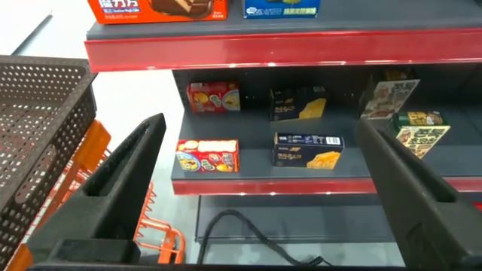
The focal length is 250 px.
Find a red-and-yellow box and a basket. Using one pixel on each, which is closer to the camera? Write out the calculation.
Red-and-yellow box: pixel (205, 155), depth ~ 60.1 cm
Basket: pixel (47, 102), depth ~ 42.7 cm
Compare the depths: 42.7 < 60.1
Answer: basket
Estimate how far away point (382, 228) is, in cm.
93.3
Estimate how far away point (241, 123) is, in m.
0.750
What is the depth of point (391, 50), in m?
0.306
